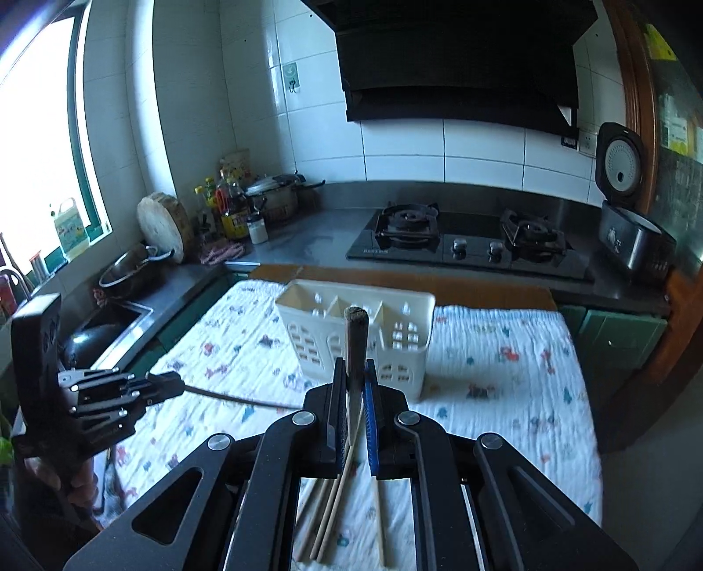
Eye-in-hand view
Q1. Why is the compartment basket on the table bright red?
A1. It isn't red; it's white.

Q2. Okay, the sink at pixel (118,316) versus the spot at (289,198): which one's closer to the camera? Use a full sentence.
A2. Out of the sink at pixel (118,316) and the spot at (289,198), closest to the camera is the sink at pixel (118,316).

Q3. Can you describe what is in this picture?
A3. A kitchen with a gas stove and a cloth-covered table holding a white basket and several thin sticks, with two black grippers in view.

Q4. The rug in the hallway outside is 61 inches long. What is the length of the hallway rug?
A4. 61 inches

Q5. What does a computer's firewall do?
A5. It filters network traffic to block unwanted connections.

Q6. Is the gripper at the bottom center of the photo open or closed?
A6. It is closed around a thin stick.

